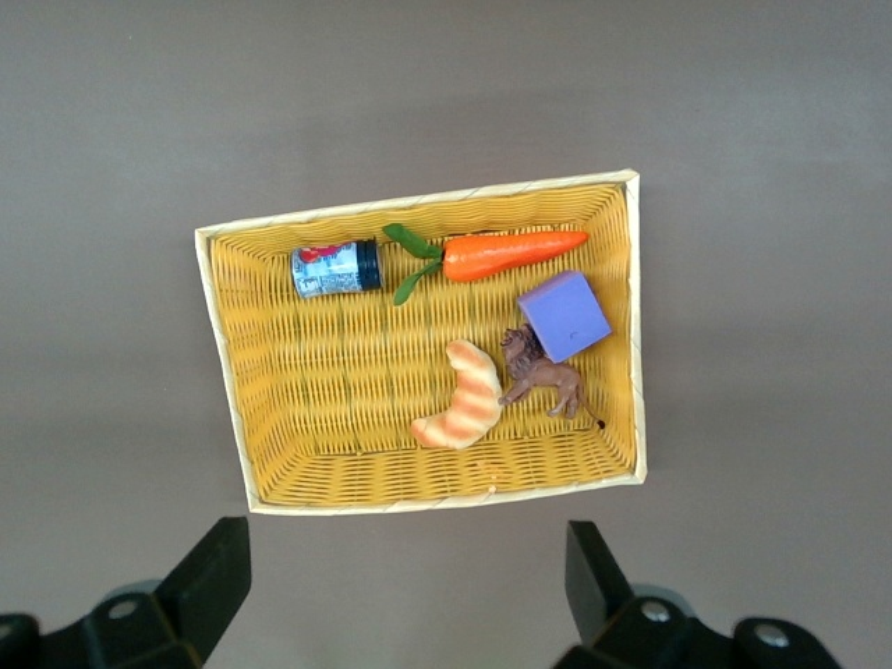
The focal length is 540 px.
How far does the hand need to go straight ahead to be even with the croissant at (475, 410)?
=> I'd say 0.358 m.
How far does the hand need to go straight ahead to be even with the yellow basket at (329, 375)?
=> I'd say 0.394 m.
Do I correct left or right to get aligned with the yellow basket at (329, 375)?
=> From what I can see, left.
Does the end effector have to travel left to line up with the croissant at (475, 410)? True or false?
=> False
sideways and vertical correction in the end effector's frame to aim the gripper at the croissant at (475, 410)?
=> Move 0.040 m right and 0.054 m down.
